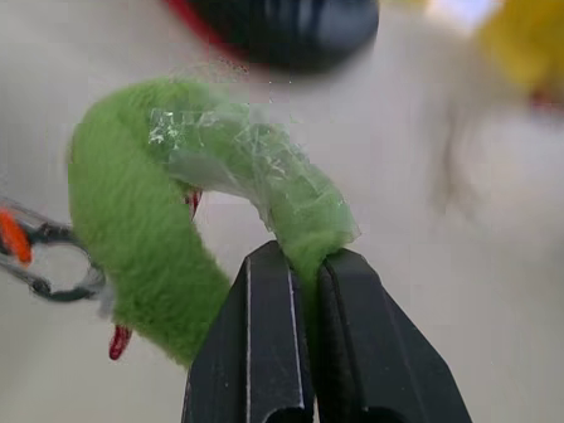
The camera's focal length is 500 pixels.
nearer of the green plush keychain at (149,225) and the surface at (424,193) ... green plush keychain at (149,225)
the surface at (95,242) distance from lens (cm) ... 9.4
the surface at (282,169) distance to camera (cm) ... 10.3
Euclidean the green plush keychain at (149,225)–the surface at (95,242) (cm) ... 1.2
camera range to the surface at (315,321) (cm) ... 8.0
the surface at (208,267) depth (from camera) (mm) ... 95
